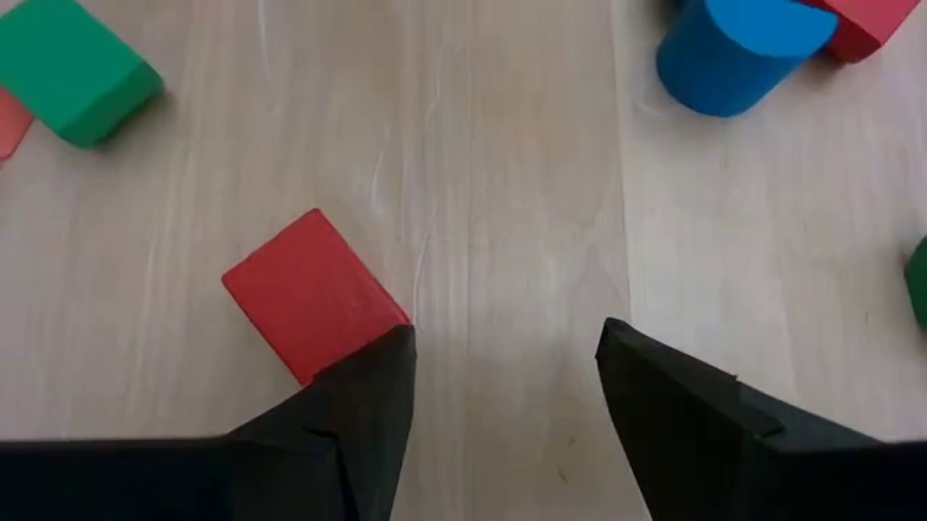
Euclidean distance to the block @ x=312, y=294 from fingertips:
5.0 centimeters
